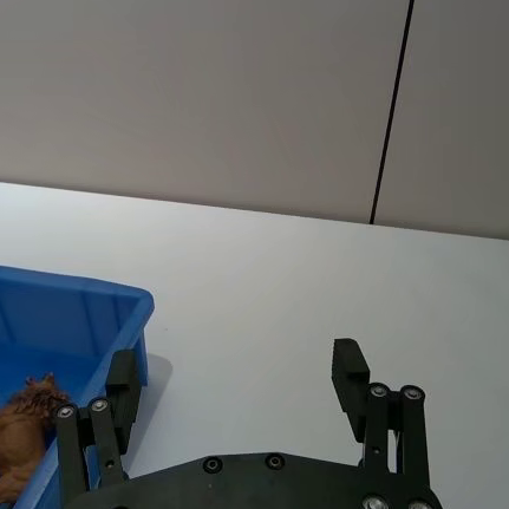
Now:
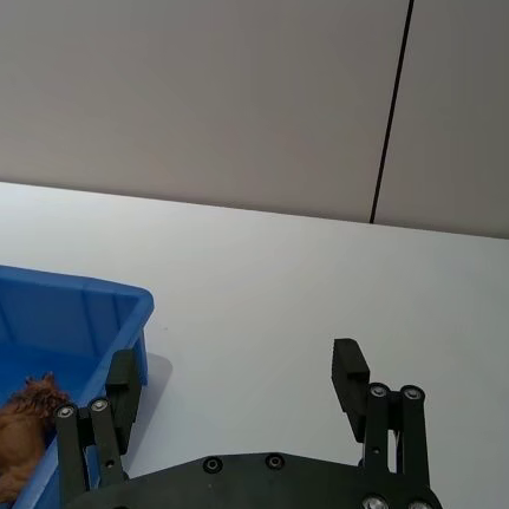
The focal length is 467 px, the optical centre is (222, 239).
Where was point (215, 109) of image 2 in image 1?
[215, 109]
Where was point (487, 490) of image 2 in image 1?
[486, 490]
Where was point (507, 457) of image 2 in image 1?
[506, 457]
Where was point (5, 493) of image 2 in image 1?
[6, 493]
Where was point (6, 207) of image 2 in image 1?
[6, 207]
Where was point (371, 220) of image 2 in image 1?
[371, 220]
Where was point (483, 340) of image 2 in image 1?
[482, 341]
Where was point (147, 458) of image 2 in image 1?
[147, 458]
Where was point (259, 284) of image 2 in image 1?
[258, 284]
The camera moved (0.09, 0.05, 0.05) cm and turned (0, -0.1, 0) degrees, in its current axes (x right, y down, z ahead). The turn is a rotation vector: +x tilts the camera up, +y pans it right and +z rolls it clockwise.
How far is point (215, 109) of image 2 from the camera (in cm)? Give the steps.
Match in image 1: (215, 109)
Lens distortion: small
With the camera's turn undone = (215, 109) rotated by (0, 0.1, 0) degrees = (216, 109)
Parallax in x = 216 - 215 = 1 px, too small to triangulate
Depth ≈ 50.1 cm
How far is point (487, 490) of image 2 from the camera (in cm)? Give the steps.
Match in image 1: (486, 490)
Lens distortion: small
With the camera's turn undone = (486, 490) rotated by (0, 0.1, 0) degrees = (487, 490)
Parallax in x = 487 - 487 = 0 px, too small to triangulate
Depth ≈ 27.3 cm
